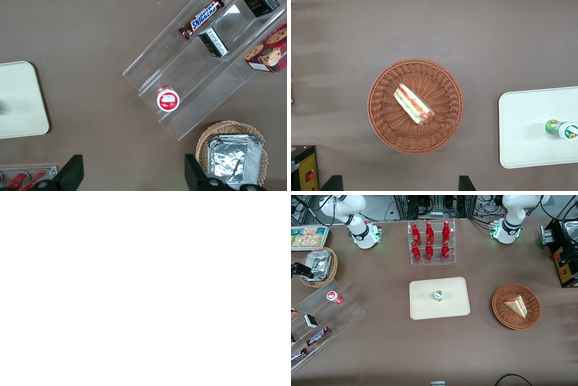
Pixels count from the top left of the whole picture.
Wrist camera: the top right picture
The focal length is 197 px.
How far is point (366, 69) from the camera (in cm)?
61.2
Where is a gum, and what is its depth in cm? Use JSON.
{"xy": [561, 128], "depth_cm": 57.1}
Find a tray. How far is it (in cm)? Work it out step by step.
Pixel: (527, 127)
Opposite edges: (535, 89), (542, 165)
Size in pixels = √((542 − 535)² + (165 − 89)²) = 76 px
True size ≈ 25.9 cm
Distance = focal length × true size ÷ size in pixels = 197 × 25.9 ÷ 76 = 67.1 cm
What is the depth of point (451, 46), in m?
0.61
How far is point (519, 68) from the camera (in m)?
0.62
